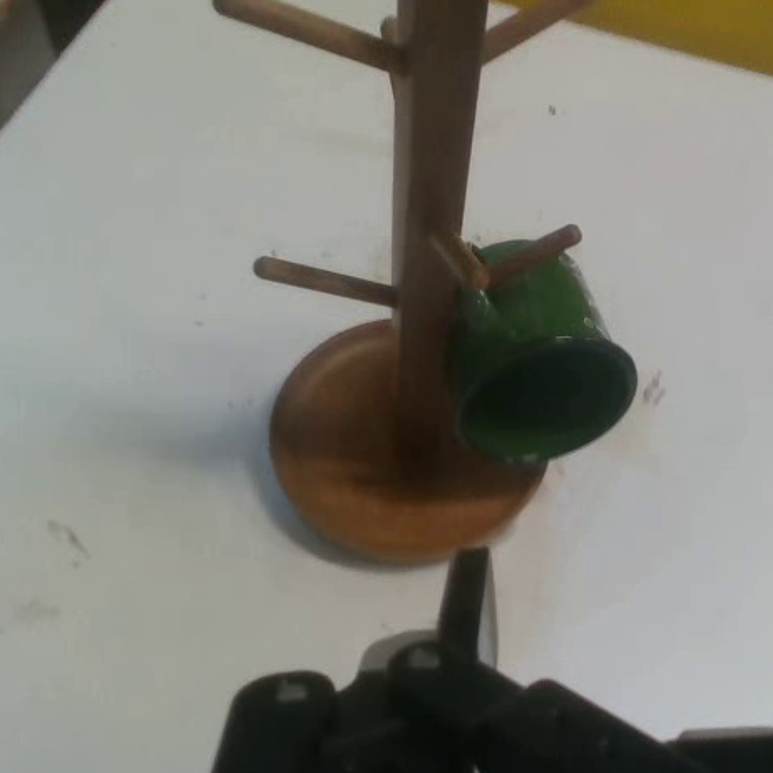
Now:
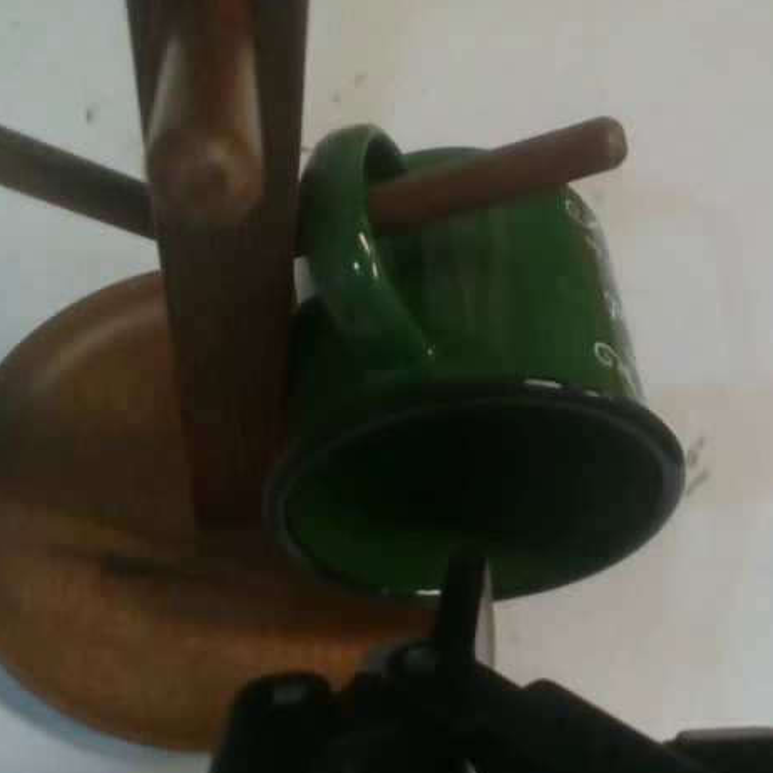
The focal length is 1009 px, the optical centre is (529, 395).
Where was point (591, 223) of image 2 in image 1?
[573, 265]
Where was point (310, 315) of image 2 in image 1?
[460, 327]
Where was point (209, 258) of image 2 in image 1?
[420, 310]
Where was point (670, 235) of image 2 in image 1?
[621, 256]
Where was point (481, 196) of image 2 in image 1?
[525, 265]
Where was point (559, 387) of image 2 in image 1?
[571, 338]
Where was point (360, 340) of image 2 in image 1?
[484, 333]
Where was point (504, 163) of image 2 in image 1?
[532, 250]
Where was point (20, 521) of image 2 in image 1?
[309, 465]
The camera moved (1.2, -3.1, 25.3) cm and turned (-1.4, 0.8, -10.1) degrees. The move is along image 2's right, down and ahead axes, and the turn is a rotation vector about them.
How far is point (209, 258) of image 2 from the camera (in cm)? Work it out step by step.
Match in image 1: (420, 310)
Lens distortion: small
Corrected for the turn = (420, 310) rotated by (1.4, -0.8, 10.1) degrees = (424, 266)
Parallax in x = 424 − 209 = 215 px
Pixels from centre = 424 − 529 = -105 px
Depth = (focal length × move right − pixels from centre × move ahead) / parallax = (1009 × 1.2 − (-105) × 25.3) / 215 = (1210.8 − (-2656.5)) / 215 = 3867.3 / 215 = 18.0 cm
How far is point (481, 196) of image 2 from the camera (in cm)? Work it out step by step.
Match in image 1: (525, 265)
Lens distortion: small
Corrected for the turn = (525, 265) rotated by (1.4, -0.8, 10.1) degrees = (536, 240)
Parallax in x = 536 − 481 = 55 px
Pixels from centre = 536 − 529 = 7 px
Depth = (focal length × move right − pixels from centre × move ahead) / parallax = (1009 × 1.2 − 7 × 25.3) / 55 = (1210.8 − 177.1) / 55 = 1033.7 / 55 = 18.8 cm
